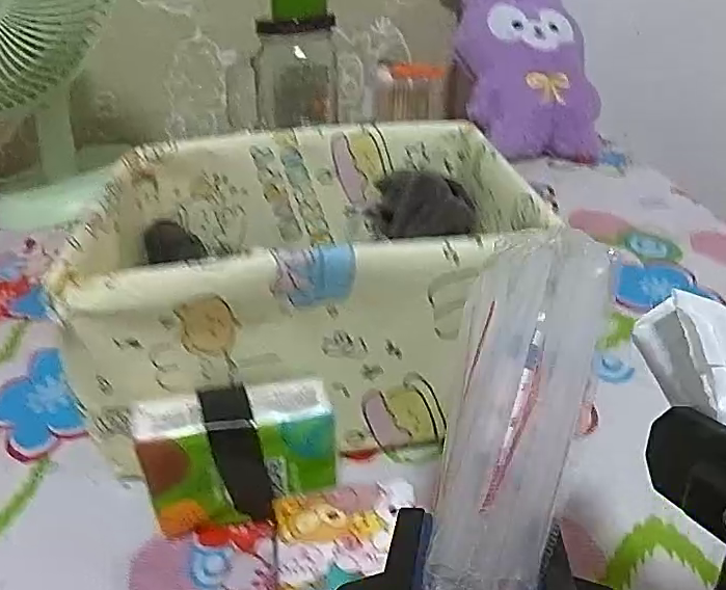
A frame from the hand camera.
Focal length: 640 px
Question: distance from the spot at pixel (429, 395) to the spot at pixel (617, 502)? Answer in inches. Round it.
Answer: Roughly 4 in in a straight line.

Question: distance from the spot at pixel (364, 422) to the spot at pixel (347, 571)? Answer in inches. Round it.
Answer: Roughly 3 in in a straight line.

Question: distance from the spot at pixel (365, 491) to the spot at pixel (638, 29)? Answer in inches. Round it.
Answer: Roughly 28 in in a straight line.

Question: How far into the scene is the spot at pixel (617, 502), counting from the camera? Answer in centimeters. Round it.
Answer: About 24 cm from the camera.

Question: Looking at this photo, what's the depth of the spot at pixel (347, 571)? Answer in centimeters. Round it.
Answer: Maybe 19 cm.

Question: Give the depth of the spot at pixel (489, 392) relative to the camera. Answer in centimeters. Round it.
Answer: Depth: 12 cm.

